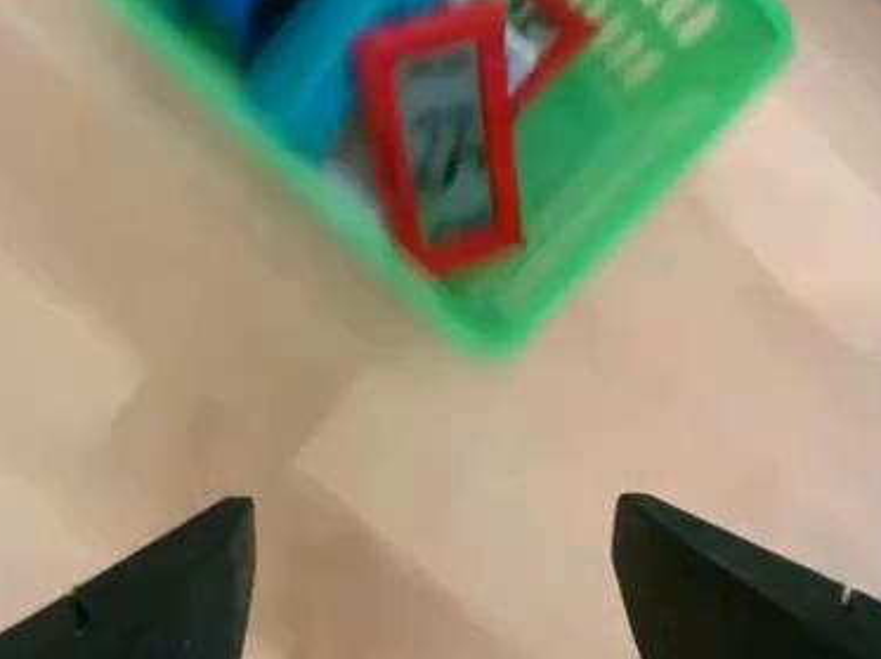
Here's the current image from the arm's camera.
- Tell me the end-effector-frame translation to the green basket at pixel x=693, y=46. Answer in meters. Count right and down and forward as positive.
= [0.074, -0.072, 0.125]
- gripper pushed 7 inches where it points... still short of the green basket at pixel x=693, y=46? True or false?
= False.
